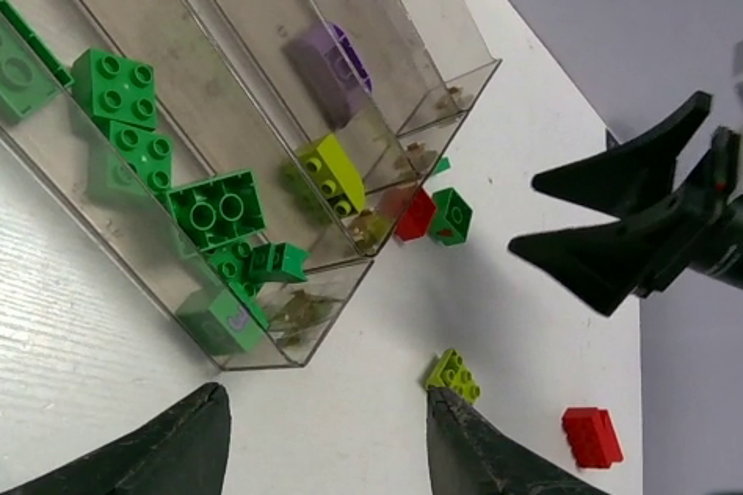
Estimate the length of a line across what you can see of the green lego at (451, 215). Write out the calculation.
Real span ≈ 4.3 cm
Opposite edges: (449, 245), (454, 190)
Span in pixels = sqrt((454 - 449)^2 + (245 - 190)^2) = 55 px
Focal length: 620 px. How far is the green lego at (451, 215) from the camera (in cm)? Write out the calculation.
Depth = focal length * real span / span in pixels = 620 * 4.3 / 55 = 48.5 cm
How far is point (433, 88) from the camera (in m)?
0.433
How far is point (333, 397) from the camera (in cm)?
39.3
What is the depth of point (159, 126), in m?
0.311
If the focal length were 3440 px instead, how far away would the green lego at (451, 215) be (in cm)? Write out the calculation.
Depth = focal length * real span / span in pixels = 3440 * 4.3 / 55 = 268.9 cm
